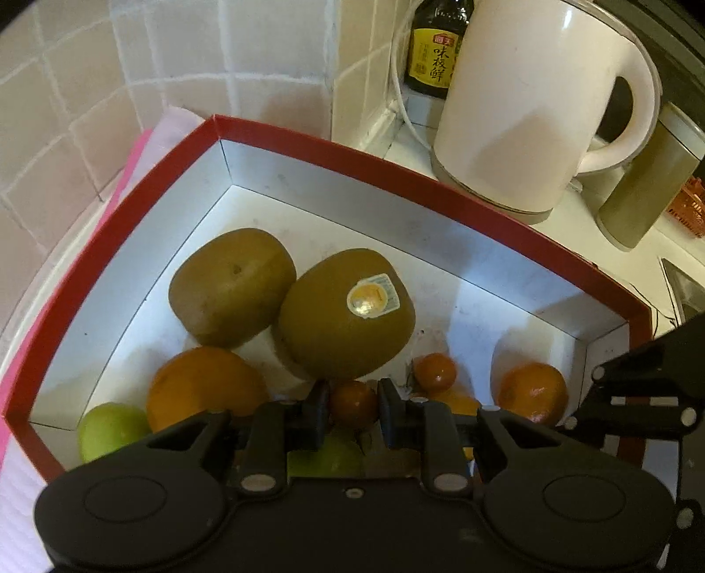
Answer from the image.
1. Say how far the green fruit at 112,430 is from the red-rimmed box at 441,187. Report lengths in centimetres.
20.4 cm
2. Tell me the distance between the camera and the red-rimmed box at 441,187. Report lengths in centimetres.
15.8 cm
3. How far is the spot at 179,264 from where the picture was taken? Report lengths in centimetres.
19.5 cm
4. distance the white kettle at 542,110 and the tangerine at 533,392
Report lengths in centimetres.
22.8 cm
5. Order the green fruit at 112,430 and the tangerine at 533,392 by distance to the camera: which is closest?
The green fruit
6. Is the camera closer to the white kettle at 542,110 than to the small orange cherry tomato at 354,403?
No
